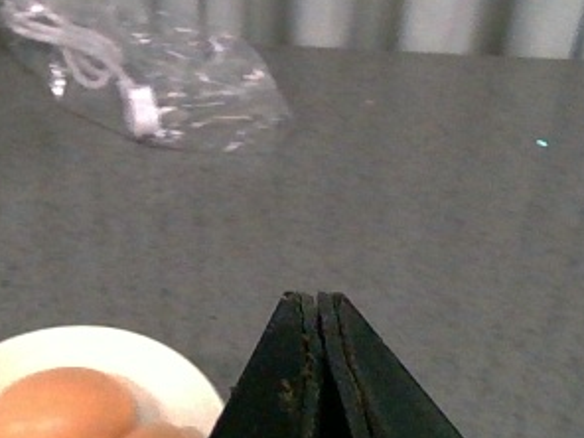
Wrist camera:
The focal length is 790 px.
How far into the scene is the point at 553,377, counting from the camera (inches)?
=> 14.8 in
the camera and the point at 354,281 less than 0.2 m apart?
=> No
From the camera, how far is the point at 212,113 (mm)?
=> 510 mm
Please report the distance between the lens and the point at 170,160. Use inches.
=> 19.6 in
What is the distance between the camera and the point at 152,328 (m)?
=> 0.383 m
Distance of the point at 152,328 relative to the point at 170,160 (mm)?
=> 146 mm
